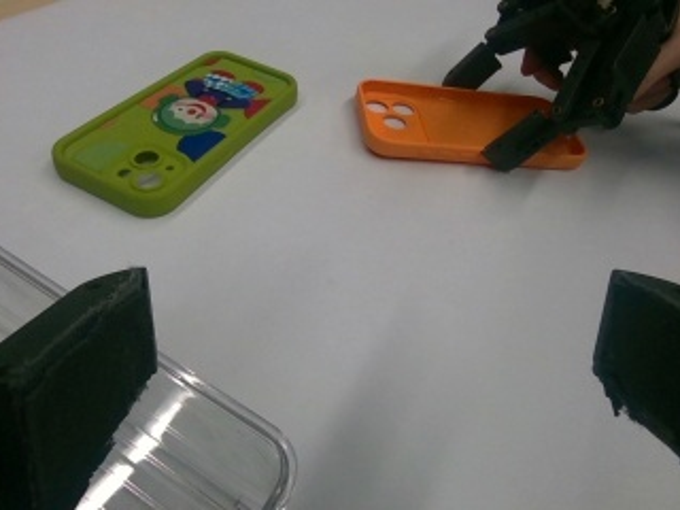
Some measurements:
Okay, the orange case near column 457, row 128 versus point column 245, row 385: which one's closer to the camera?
Point column 245, row 385, I think.
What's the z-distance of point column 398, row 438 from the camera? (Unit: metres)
It's roughly 0.179 metres from the lens.
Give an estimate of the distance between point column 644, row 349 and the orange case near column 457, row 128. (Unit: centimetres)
My estimate is 26.8 centimetres.
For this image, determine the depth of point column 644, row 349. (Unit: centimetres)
7.6 centimetres or so.
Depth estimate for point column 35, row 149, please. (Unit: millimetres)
It's roughly 254 millimetres from the lens.
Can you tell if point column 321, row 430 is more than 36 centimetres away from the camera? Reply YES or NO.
NO.
